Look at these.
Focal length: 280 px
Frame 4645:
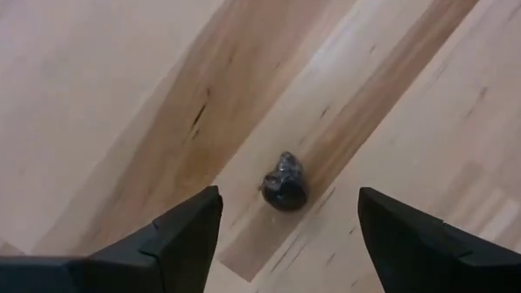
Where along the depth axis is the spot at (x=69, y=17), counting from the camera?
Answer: Around 118 millimetres.
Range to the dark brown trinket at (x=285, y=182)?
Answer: 123 millimetres, roughly.
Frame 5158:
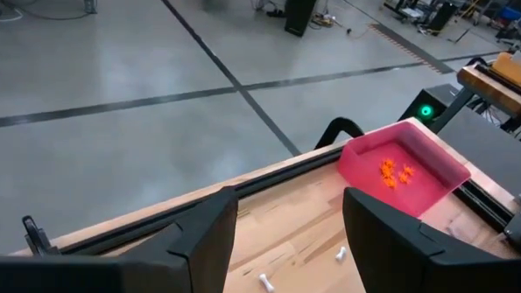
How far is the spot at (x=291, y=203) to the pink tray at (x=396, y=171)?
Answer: Around 300 millimetres.
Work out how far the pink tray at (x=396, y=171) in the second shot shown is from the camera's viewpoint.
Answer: Close to 641 millimetres.
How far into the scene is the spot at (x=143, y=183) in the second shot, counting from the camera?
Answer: Somewhere near 1436 millimetres.
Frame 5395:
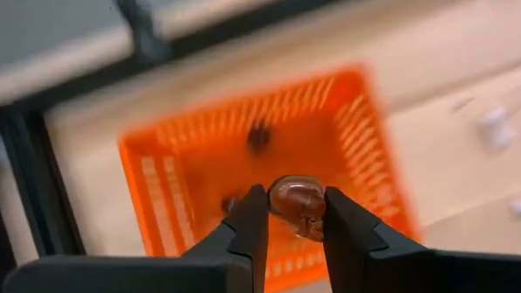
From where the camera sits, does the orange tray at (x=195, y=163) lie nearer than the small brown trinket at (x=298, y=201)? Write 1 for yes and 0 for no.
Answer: 0
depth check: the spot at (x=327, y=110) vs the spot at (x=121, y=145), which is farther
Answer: The spot at (x=327, y=110) is more distant.
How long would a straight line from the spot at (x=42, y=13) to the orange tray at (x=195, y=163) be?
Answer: Roughly 184 millimetres.
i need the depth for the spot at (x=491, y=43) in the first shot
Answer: Close to 132 millimetres.
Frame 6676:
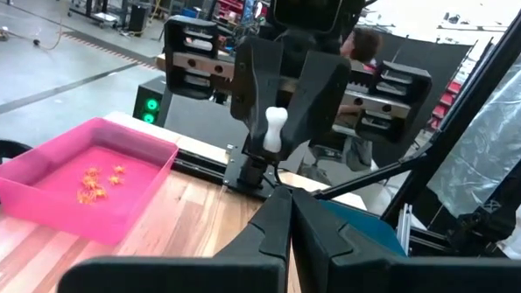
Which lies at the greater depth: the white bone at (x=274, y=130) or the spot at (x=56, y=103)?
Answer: The spot at (x=56, y=103), it's more distant.
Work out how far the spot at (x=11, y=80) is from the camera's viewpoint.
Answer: Looks like 2462 millimetres.
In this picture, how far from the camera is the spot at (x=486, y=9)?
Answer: The camera is 3843 millimetres from the spot at (x=486, y=9).
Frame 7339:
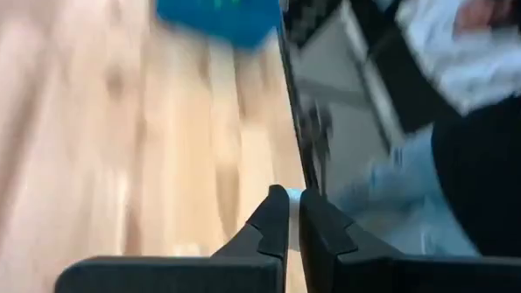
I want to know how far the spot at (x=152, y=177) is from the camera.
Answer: It's about 302 millimetres away.
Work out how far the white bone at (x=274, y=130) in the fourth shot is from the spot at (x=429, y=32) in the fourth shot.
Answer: Around 5142 millimetres, point to point.
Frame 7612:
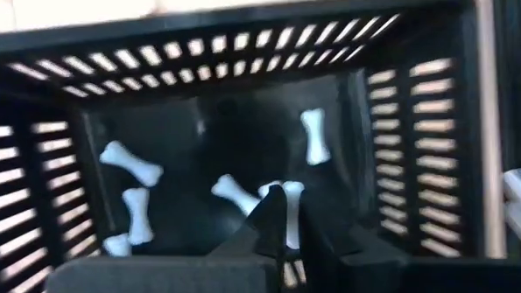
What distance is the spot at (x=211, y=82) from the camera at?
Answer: The spot at (x=211, y=82) sits about 120 millimetres away.
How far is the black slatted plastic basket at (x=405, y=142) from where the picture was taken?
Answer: Maybe 113 millimetres.
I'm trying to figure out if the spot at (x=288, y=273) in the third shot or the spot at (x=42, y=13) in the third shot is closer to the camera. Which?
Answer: the spot at (x=288, y=273) in the third shot
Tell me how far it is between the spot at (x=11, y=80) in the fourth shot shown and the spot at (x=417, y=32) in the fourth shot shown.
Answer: It comes to 5072 millimetres.
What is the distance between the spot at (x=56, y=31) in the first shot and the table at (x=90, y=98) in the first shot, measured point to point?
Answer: That's roughly 29 millimetres.
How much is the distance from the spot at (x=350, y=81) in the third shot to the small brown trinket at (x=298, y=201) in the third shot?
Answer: Around 102 millimetres.
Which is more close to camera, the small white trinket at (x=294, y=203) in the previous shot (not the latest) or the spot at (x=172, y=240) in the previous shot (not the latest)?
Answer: The small white trinket at (x=294, y=203) in the previous shot (not the latest) is the nearer one.
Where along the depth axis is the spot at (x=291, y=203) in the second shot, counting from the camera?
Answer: Its depth is about 494 millimetres.
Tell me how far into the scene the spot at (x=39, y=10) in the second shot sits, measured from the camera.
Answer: I'd estimate 2311 millimetres.
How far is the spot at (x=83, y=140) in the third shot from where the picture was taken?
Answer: Approximately 229 millimetres.
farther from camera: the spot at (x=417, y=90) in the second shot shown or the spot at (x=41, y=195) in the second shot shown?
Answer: The spot at (x=417, y=90) in the second shot shown, by depth.
